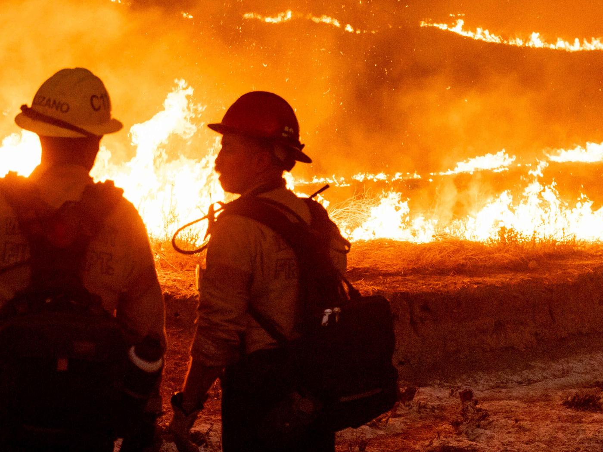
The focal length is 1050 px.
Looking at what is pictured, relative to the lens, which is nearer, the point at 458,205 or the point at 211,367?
the point at 211,367

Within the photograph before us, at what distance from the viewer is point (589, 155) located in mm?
39548

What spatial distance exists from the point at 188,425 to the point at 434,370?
8097 mm

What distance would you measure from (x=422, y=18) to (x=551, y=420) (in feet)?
127

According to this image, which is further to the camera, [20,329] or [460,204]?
[460,204]

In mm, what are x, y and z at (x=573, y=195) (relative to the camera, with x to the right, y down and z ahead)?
(7511, -929, 31632)

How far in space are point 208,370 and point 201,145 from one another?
22.0 meters

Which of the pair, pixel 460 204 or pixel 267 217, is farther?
pixel 460 204

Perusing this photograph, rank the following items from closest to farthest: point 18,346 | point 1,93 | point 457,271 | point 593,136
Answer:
point 18,346 → point 457,271 → point 1,93 → point 593,136

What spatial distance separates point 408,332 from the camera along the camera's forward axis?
1170 centimetres

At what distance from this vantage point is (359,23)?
43.7 m

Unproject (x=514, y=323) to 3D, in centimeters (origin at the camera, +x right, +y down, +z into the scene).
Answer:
(234, 108, 1265)

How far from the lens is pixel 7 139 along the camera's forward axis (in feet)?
60.0

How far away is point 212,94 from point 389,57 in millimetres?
9241

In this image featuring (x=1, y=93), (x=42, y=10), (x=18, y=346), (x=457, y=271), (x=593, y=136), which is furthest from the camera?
(x=593, y=136)

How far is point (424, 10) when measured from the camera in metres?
48.1

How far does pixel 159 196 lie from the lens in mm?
16327

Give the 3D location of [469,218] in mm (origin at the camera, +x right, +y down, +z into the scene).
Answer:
(3237, -176, 21812)

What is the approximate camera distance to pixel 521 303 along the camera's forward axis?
12802 millimetres

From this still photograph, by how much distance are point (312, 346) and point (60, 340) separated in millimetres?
894

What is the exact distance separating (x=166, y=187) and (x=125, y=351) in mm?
13318

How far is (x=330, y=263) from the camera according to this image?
12.3 feet

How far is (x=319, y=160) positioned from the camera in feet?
114
